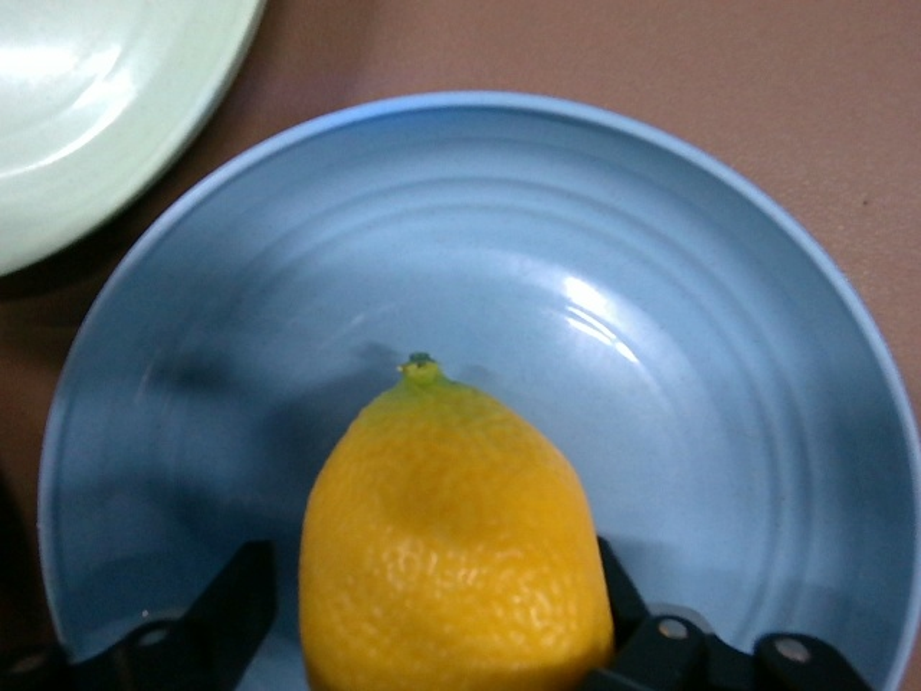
wrist-cam fingertip alignment to the blue plate located at (605, 259): Right by 4.3 centimeters, up by 8.4 centimeters
sideways move to the yellow-orange lemon located at (454, 491): Right by 0.9 centimeters
